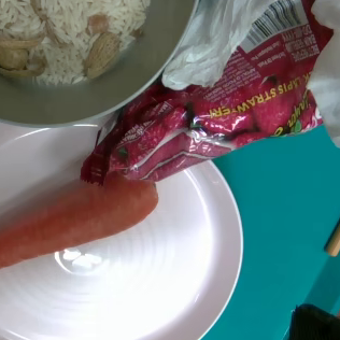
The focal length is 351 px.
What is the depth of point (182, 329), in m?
0.23
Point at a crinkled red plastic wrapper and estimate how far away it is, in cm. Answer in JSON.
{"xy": [210, 118], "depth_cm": 13.7}
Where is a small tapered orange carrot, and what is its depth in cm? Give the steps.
Position in the image: (49, 229)
Opposite edges: (35, 210), (50, 253)
Apparent span = √((50 - 35)² + (253 - 210)²) = 46 px
Real span ≈ 2.4 cm
Depth = focal length · real span / apparent span = 351 · 2.4 / 46 = 18.3 cm
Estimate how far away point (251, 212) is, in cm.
22.0
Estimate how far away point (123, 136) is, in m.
0.14
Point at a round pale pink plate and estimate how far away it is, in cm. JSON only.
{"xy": [102, 311], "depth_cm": 23.3}
